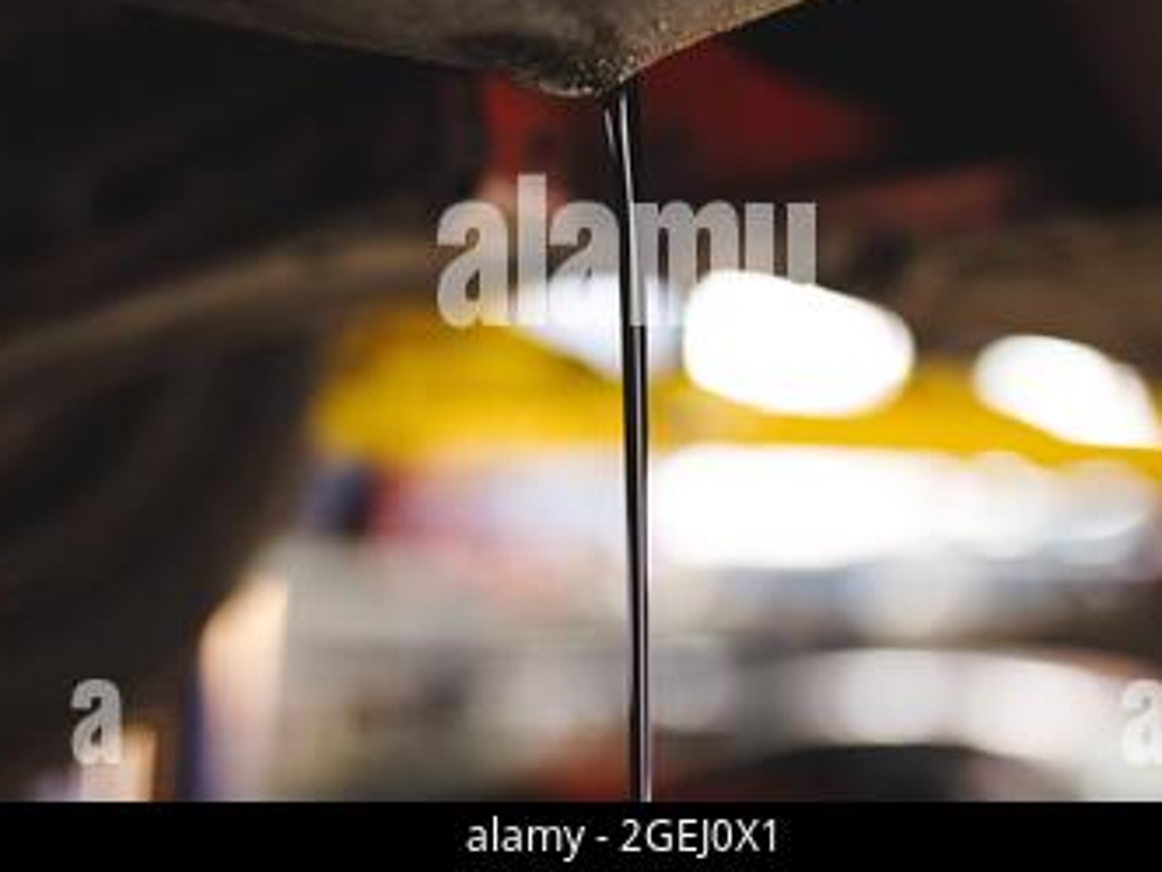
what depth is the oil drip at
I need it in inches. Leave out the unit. 26.8
